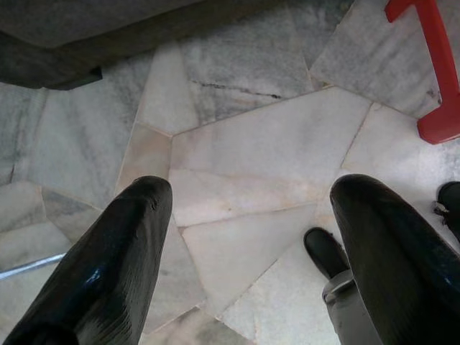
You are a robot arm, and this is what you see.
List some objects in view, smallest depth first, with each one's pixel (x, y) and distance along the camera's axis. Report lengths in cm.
- red plastic chair: [442, 124], 55.7 cm
- black shoe: [326, 254], 62.4 cm
- metal rod: [44, 261], 64.9 cm

